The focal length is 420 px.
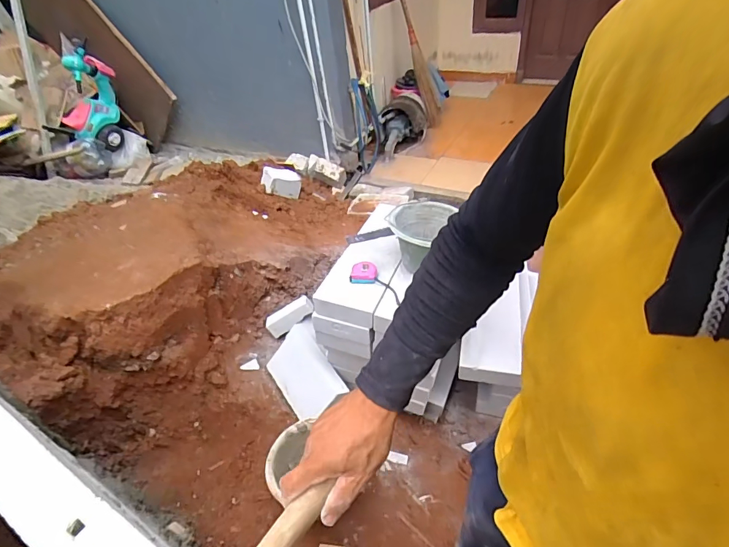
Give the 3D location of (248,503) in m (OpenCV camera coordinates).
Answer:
(-0.375, 0.740, 1.348)

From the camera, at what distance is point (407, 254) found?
1.36 meters

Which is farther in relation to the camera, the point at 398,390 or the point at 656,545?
the point at 398,390

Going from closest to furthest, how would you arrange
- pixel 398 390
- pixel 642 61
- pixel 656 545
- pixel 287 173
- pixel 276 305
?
pixel 642 61 < pixel 656 545 < pixel 398 390 < pixel 276 305 < pixel 287 173

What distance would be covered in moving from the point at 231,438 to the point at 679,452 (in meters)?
1.54

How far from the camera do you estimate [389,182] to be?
290.1cm

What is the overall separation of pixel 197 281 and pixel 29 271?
0.88m

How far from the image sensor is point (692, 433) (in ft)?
0.60

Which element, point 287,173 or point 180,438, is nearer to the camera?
point 180,438

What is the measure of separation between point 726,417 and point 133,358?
61.47 inches

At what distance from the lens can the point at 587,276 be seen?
222mm

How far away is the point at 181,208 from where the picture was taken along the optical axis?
6.437ft

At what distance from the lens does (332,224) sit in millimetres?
2389

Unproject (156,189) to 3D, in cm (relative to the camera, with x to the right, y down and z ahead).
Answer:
(-102.3, -41.1, 205.4)

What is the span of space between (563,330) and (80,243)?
6.933 ft

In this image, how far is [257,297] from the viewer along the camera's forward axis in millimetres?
1846

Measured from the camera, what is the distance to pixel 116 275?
1534 mm

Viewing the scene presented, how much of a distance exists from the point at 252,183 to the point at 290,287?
32.40 inches

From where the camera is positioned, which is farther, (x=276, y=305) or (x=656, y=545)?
(x=276, y=305)

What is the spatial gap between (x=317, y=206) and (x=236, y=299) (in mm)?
942

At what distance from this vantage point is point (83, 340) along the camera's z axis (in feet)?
4.51

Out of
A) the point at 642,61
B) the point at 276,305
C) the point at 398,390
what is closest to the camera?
the point at 642,61

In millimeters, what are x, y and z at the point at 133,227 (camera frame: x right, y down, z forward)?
(-1015, -202, 1843)
